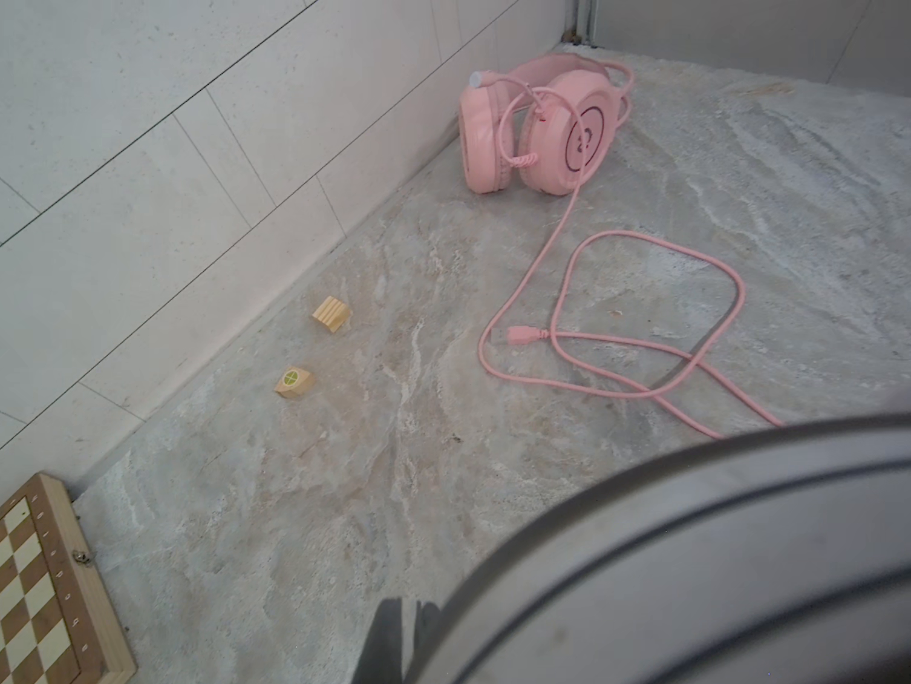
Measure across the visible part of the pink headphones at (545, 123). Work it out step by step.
Actual size: about 16.4 cm
Endpoints: (459, 121), (619, 126)
Size in pixels = sqrt((619 - 459)^2 + (126 - 121)^2) = 160 px
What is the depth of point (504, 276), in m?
0.417
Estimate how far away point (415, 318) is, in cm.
42.5
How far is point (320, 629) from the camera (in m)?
0.309
